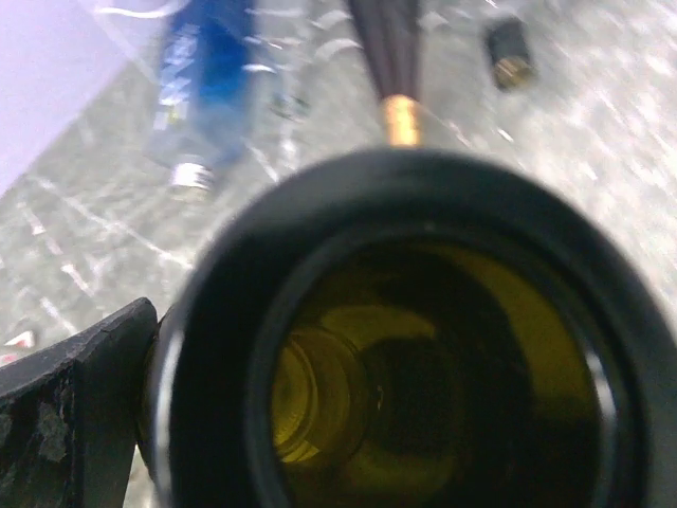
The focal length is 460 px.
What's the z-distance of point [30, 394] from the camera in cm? 7.2 centimeters
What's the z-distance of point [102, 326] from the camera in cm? 10.9 centimeters
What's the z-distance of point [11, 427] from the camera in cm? 6.7 centimeters
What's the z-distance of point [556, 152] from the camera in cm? 35.7 centimeters
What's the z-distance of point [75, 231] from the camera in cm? 45.5 centimeters
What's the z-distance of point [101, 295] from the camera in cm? 41.6 centimeters
